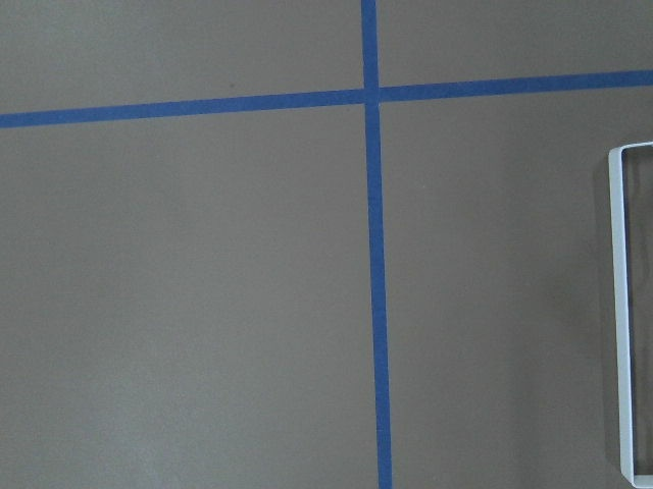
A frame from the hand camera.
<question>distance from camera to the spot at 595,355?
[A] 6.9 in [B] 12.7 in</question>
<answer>[B] 12.7 in</answer>
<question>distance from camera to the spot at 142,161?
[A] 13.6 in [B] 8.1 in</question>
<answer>[A] 13.6 in</answer>
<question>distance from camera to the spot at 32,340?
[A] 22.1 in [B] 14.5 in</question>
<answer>[B] 14.5 in</answer>
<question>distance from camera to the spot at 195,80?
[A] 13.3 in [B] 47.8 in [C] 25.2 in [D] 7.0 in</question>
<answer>[A] 13.3 in</answer>
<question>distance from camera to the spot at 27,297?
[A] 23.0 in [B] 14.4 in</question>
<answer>[B] 14.4 in</answer>
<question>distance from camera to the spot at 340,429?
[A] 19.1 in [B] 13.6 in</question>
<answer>[B] 13.6 in</answer>
